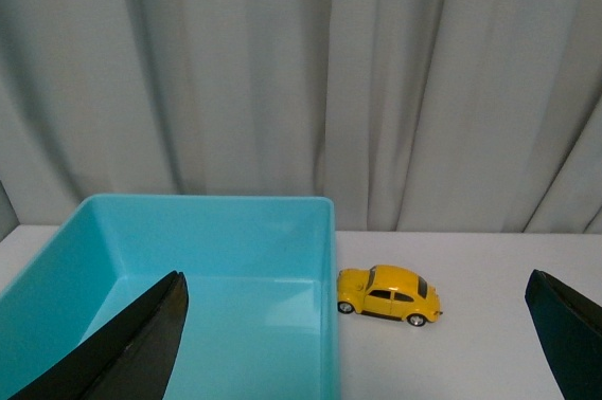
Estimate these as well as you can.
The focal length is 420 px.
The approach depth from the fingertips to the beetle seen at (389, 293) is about 21.6 centimeters.
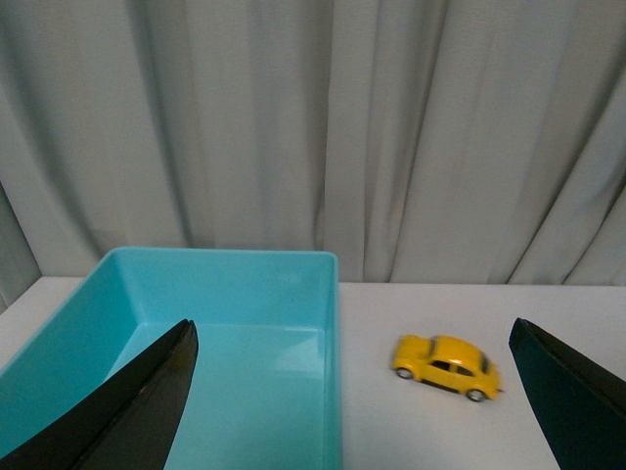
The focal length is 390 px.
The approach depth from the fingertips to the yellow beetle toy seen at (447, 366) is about 19.6 centimeters.
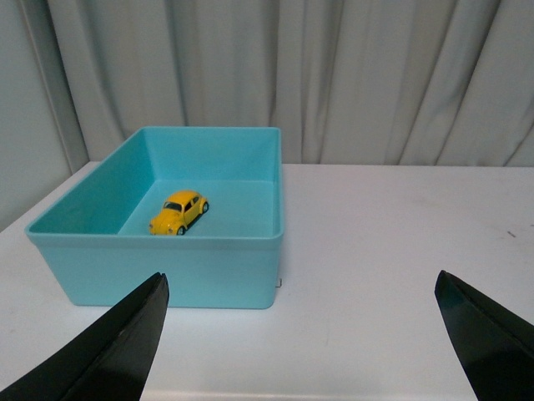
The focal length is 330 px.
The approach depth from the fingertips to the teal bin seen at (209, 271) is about 17.0 centimeters.
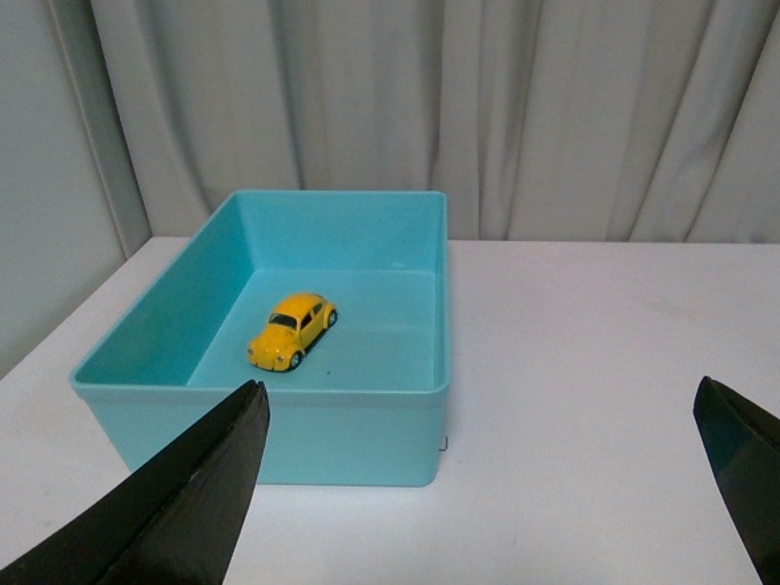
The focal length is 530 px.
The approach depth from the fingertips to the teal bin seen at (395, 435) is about 16.1 centimeters.
